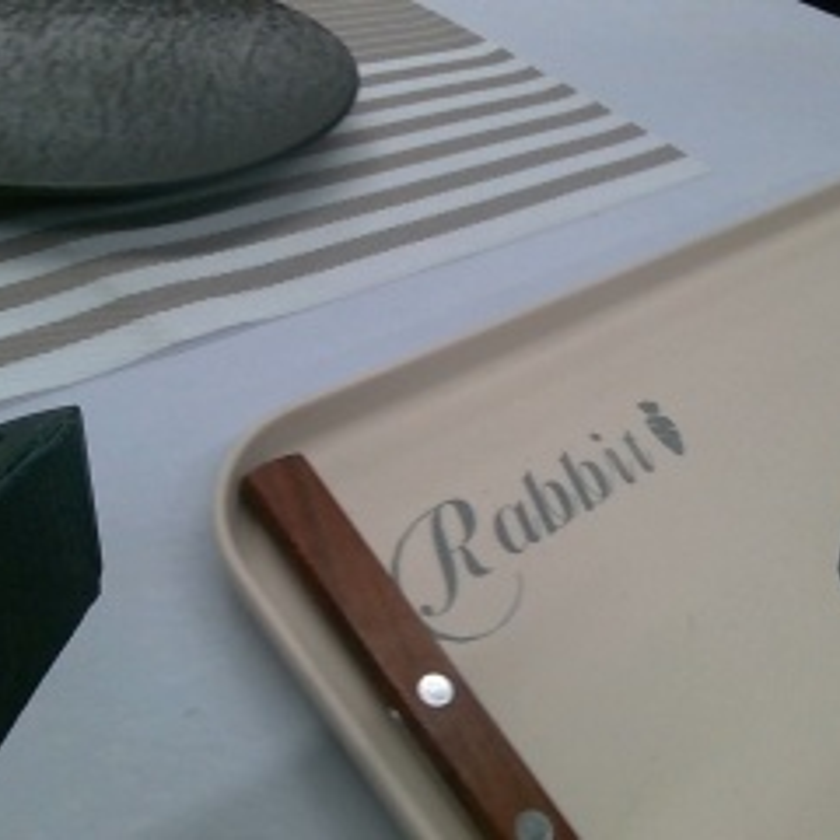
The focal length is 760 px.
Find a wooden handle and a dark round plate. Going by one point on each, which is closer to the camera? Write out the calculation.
Wooden handle: pixel (421, 687), depth ~ 13.6 cm
Dark round plate: pixel (71, 96), depth ~ 28.8 cm
Depths: 13.6 < 28.8
Closer to the camera: wooden handle
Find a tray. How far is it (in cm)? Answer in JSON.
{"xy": [586, 470], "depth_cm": 19.5}
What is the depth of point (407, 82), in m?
0.36
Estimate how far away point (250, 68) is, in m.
0.32
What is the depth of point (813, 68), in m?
0.46
